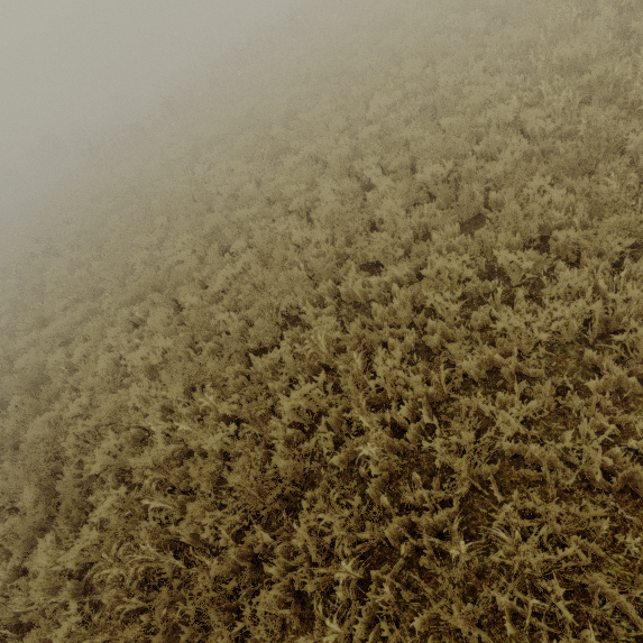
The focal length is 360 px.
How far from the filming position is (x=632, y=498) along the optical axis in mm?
3154

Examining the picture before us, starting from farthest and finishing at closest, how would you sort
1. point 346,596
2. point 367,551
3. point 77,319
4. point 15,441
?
point 77,319 > point 15,441 > point 367,551 > point 346,596

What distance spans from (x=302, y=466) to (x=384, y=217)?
4242 millimetres

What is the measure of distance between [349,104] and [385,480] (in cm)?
1050

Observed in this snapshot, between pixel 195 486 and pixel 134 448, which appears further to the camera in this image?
pixel 134 448

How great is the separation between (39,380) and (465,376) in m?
9.26

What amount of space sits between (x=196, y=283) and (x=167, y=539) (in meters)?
5.39

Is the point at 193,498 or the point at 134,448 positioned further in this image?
the point at 134,448

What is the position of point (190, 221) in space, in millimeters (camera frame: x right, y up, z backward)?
(-3904, 2971, -10375)

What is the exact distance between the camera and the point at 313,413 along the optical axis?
4988 millimetres

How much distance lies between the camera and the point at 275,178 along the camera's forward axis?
1023 centimetres

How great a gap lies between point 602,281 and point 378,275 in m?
2.73

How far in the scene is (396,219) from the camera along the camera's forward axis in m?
6.49

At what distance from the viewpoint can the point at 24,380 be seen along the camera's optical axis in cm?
799

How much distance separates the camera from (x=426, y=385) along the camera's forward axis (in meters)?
4.42

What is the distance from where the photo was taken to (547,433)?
145 inches

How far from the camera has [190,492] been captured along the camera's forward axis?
5040 millimetres

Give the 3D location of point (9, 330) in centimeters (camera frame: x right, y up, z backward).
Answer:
(-1018, -28, -1128)

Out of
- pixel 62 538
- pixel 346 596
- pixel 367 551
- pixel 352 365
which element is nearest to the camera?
pixel 346 596

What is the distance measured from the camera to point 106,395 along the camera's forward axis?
6.66m

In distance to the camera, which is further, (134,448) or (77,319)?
(77,319)

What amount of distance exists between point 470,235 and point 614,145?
7.35 ft

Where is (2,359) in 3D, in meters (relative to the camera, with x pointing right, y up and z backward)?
(-8.89, -1.05, -9.66)
